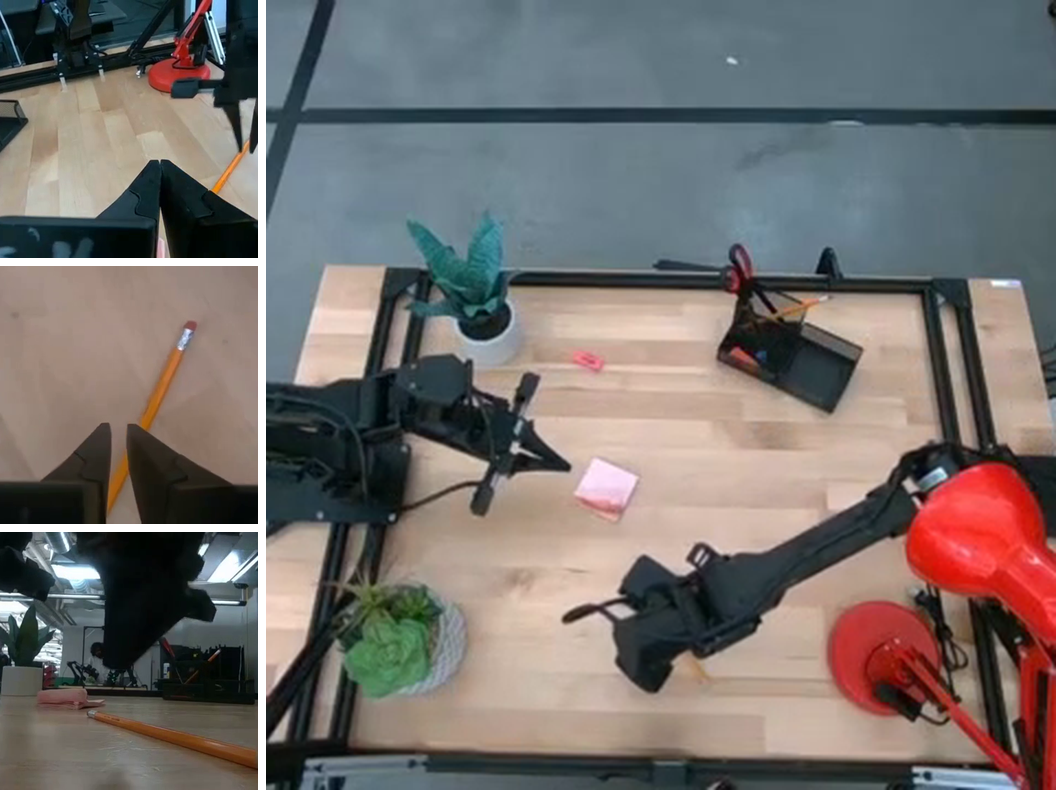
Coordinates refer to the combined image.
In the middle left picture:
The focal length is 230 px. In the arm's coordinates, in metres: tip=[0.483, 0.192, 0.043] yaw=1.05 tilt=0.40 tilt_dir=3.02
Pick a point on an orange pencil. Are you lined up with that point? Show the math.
Orange pencil: at (160, 388)
Spot straight below the gripper: (122, 422)
Error right in the picture ≈ 0.025 m
Error up in the picture ≈ 0.023 m
Picture right, in the arm's axes = (cos(yaw), sin(yaw)) = (cos(1.05), sin(1.05)) = (0.498, 0.867)
Picture up, in the arm's axes = (-sin(yaw), cos(yaw)) = (-0.867, 0.498)
Move = error right × picture right + error up × picture up = 0.025 × (0.498, 0.867) + 0.023 × (-0.867, 0.498) = (-0.007, 0.033) m
Goal = tip + move = (0.483, 0.192) + (-0.007, 0.033) = (0.476, 0.225) m
Distance to move = √((-0.007)² + 0.033²) = 0.034 m
Lined up (within 0.02 m)? 0.034 ≥ 0.02, so no
